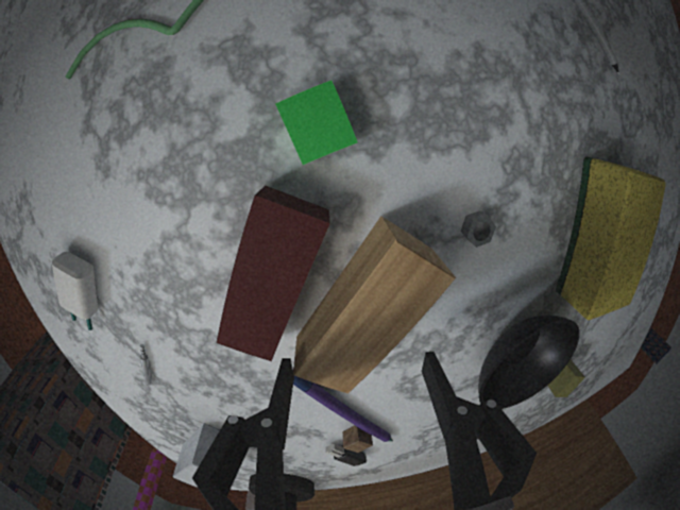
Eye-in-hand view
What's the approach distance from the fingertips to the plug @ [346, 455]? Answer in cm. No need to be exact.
2 cm

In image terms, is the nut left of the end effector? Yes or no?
No

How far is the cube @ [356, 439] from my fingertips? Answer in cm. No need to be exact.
11 cm

